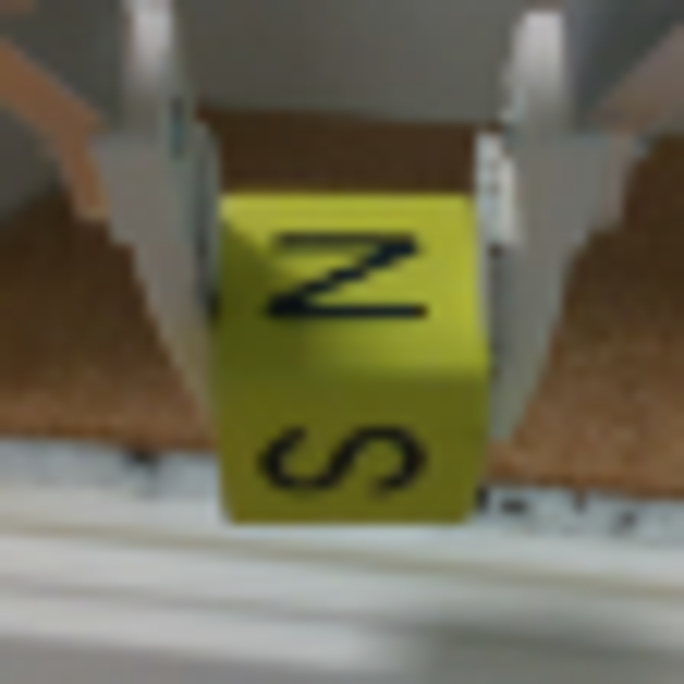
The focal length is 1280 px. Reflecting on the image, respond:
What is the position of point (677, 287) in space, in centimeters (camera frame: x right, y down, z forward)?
(8.5, -1.4, 32.5)

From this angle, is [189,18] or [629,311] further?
[189,18]

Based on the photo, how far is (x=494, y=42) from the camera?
0.481 metres

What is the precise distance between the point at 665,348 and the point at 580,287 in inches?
1.59

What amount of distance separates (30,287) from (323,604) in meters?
0.140

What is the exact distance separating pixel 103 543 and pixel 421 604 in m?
0.060

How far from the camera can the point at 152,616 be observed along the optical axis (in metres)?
0.222

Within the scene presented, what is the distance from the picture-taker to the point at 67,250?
34.8 centimetres

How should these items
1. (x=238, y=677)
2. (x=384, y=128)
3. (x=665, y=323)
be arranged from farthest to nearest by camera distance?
(x=384, y=128), (x=665, y=323), (x=238, y=677)

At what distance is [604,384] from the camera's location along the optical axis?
0.887ft

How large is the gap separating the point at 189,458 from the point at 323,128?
0.251 meters

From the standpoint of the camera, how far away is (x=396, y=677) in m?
0.212

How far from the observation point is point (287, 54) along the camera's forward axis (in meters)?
0.487

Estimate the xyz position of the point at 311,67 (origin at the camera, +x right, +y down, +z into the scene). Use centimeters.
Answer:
(-1.1, -10.4, 48.8)

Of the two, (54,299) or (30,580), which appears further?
(54,299)

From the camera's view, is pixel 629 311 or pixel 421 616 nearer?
pixel 421 616

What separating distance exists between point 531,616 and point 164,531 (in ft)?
0.228

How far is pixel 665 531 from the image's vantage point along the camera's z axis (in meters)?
0.232

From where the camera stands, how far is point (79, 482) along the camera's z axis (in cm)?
25.1

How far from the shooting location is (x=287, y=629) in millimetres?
217

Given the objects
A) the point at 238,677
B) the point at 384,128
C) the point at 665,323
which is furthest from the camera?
the point at 384,128

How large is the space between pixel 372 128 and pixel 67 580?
28.1cm

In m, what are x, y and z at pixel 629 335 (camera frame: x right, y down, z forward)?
(0.066, -0.001, 0.294)
